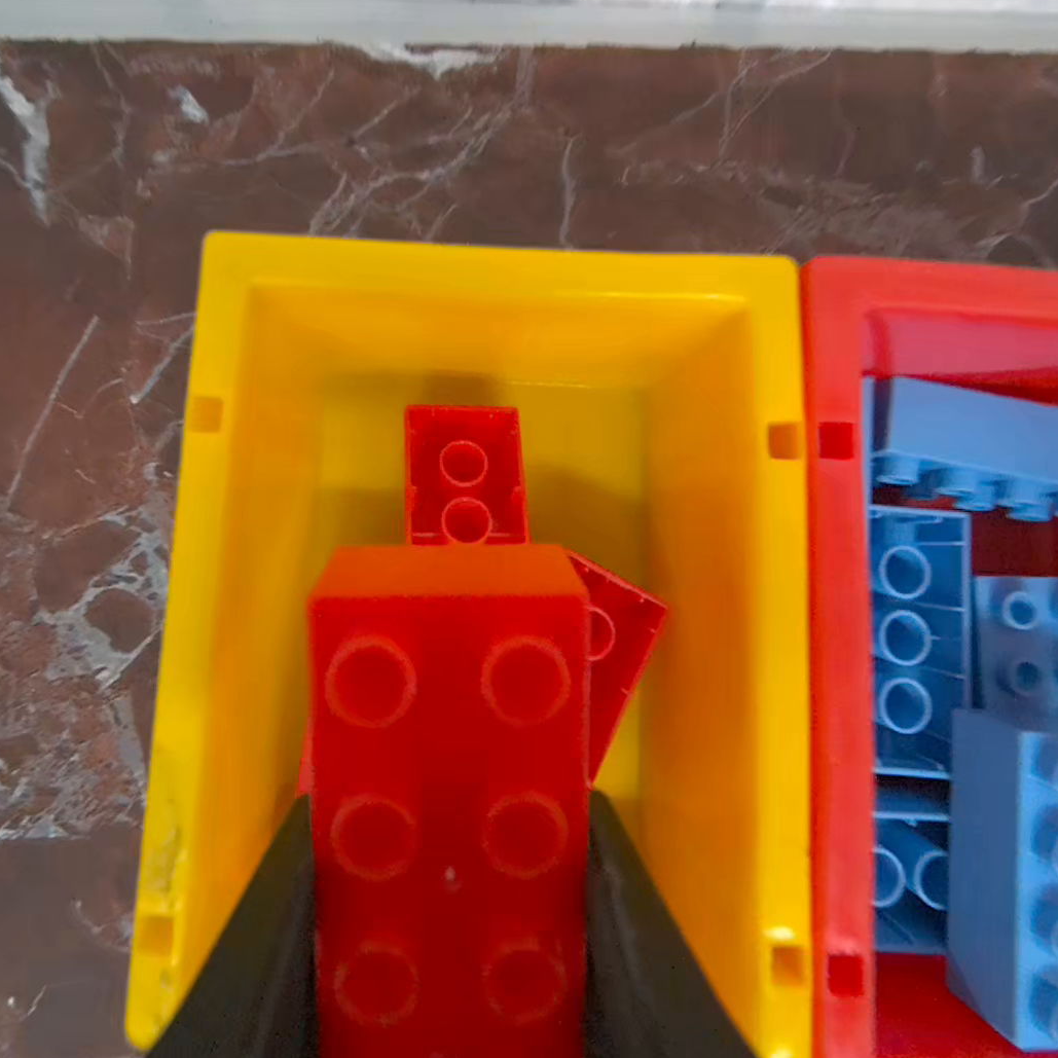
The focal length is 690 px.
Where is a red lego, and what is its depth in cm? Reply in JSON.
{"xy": [445, 631], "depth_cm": 6.8}
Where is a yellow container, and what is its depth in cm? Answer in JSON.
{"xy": [636, 353], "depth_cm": 17.4}
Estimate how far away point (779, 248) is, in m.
0.22
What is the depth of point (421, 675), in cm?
6.8
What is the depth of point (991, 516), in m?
0.21
